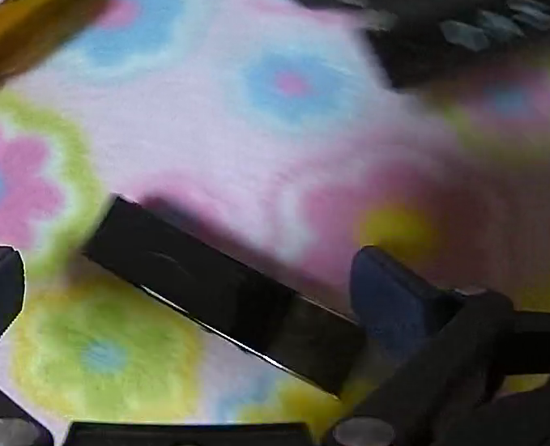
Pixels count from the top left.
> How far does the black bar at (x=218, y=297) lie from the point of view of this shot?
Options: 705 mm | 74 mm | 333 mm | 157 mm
157 mm
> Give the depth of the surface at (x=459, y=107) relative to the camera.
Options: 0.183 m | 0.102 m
0.183 m
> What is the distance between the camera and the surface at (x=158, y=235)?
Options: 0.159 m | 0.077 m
0.159 m
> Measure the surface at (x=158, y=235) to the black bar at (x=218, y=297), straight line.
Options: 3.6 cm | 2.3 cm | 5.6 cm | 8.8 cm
2.3 cm
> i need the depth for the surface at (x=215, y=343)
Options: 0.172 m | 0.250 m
0.172 m
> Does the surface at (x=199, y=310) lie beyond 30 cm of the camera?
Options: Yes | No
No
